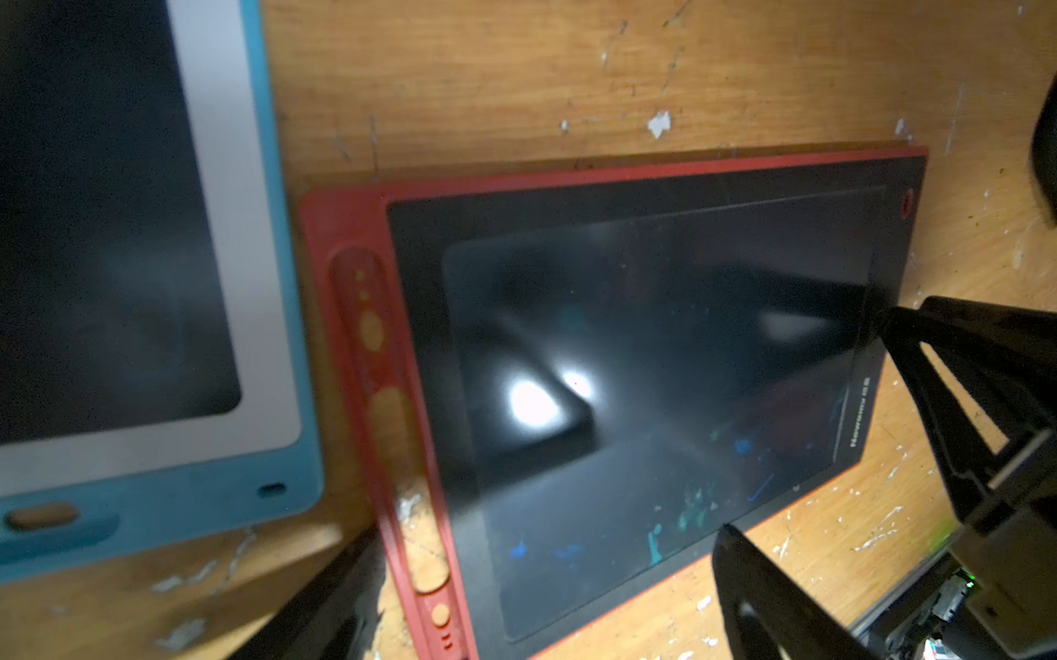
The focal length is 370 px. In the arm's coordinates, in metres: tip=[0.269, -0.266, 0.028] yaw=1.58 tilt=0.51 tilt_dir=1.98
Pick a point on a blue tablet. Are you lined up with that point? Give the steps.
Blue tablet: at (159, 434)
Where the gripper would land: (516, 504)
Error right in the picture ~ -0.070 m
Error up in the picture ~ 0.040 m
Picture right, in the arm's axes = (cos(yaw), sin(yaw)) = (cos(1.58), sin(1.58)) = (-0.009, 1.000)
Picture up, in the arm's axes = (-sin(yaw), cos(yaw)) = (-1.000, -0.009)
Move = error right * picture right + error up * picture up = -0.070 * (-0.009, 1.000) + 0.040 * (-1.000, -0.009) = (-0.039, -0.070) m
Target = tip + move = (0.269, -0.266) + (-0.039, -0.070) = (0.230, -0.336) m
Distance to move = sqrt((-0.039)**2 + (-0.070)**2) = 0.080 m
Lined up (within 0.02 m)? 0.080 >= 0.02, so no
